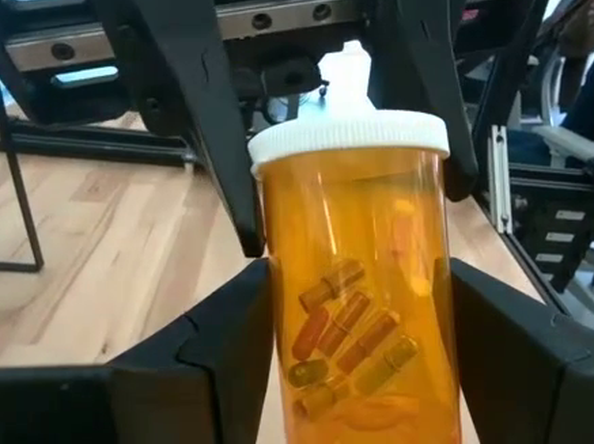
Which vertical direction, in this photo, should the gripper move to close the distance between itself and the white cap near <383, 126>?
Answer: up
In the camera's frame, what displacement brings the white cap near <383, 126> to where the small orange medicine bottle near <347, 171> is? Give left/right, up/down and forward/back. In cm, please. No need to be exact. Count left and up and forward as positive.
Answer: (1, -1, 0)
